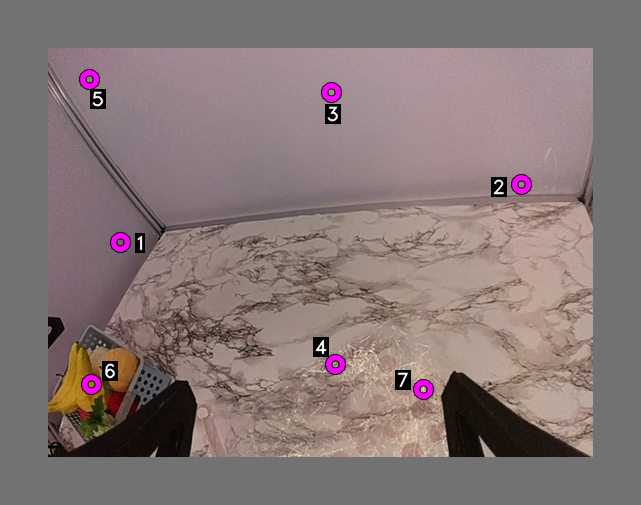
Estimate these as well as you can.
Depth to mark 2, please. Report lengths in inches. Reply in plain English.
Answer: Close to 18.3 inches.
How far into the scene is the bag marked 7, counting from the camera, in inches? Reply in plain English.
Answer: Roughly 13.0 inches.
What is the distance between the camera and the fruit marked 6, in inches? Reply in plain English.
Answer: It's roughly 14.9 inches from the lens.
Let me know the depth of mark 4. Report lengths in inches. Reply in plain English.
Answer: Its depth is about 15.6 inches.
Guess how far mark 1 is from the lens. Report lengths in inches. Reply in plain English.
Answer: Roughly 31.3 inches.
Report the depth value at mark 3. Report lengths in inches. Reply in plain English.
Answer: Looks like 18.0 inches.
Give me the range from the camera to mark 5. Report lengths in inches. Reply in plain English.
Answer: The camera is 20.3 inches from mark 5.
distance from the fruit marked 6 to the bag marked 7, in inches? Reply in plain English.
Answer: I get 21.4 inches.
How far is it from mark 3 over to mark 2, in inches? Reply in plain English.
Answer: 15.8 inches or so.
